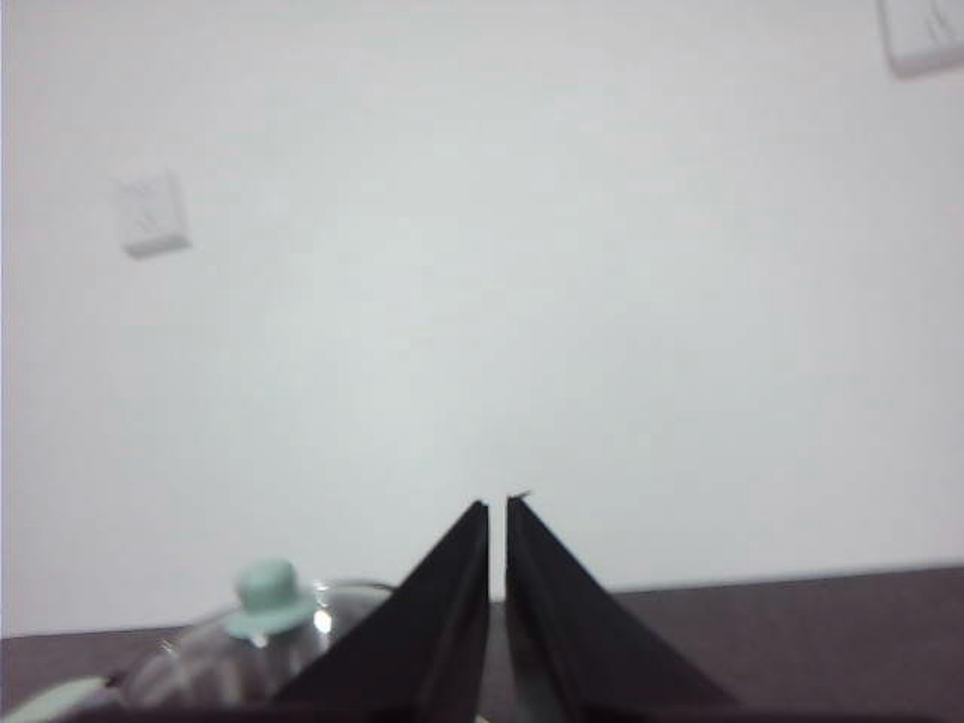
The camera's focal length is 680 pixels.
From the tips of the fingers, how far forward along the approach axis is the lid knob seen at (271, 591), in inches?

It's 7.5 in.

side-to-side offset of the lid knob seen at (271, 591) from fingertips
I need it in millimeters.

119 mm left, roughly.

